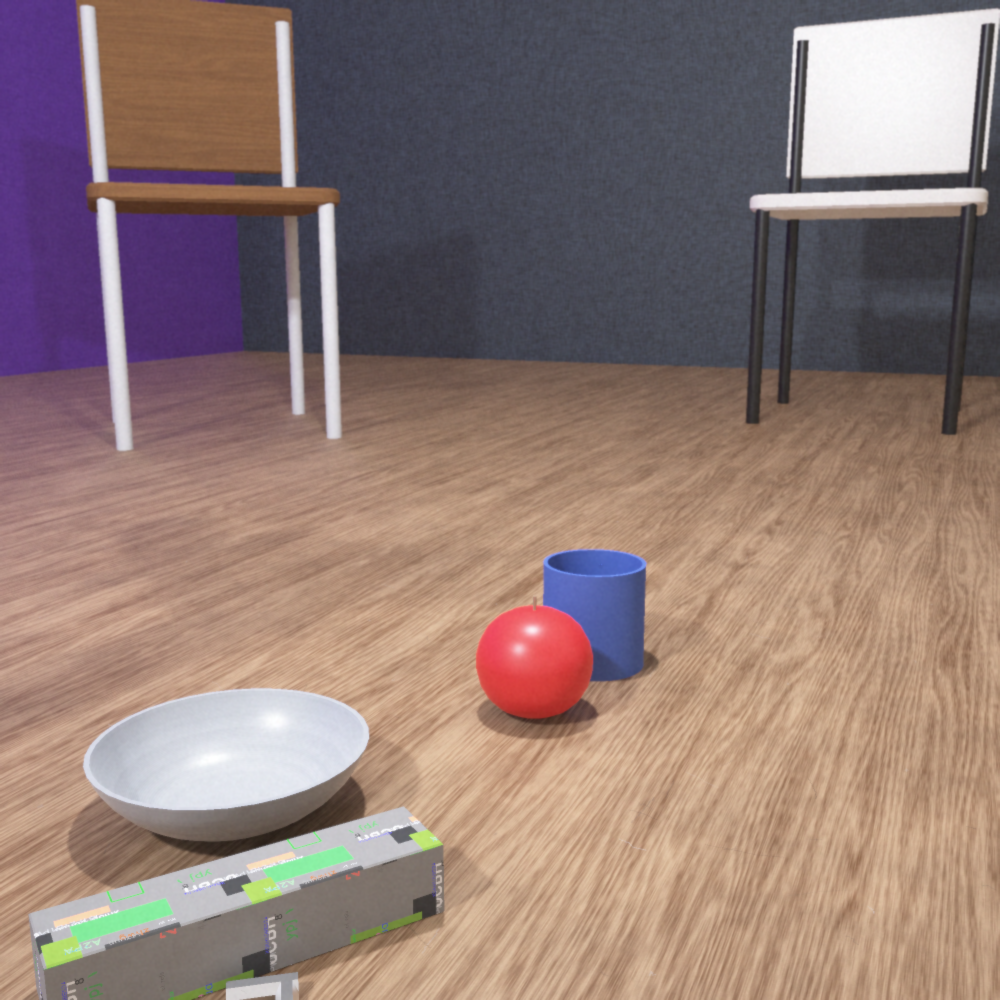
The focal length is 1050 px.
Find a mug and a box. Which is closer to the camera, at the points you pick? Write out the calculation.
Mug: at (602, 605), depth ≈ 79.4 cm
Box: at (240, 913), depth ≈ 45.7 cm
Comparison: 45.7 < 79.4
Answer: box
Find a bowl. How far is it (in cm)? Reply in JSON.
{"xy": [227, 762], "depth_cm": 65.9}
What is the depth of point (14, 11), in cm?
316.7
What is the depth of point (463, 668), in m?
0.834
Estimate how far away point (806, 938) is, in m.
0.495
